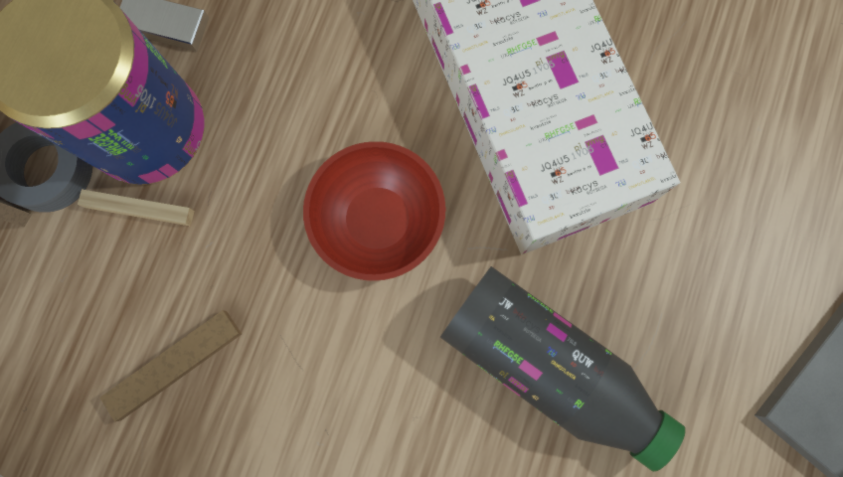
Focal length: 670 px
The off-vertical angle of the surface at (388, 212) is 90°.
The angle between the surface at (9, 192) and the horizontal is 0°.
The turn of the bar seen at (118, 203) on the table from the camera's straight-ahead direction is 75°.
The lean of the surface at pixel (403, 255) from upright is 47°.
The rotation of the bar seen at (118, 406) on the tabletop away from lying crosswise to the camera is 36°.
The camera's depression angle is 80°.
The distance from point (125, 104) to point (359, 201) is 14.2 centimetres.
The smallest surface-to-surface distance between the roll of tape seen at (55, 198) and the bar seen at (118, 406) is 11.3 centimetres.
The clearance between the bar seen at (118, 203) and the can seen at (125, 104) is 0.9 centimetres.
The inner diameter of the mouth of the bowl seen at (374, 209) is 7.5 centimetres.
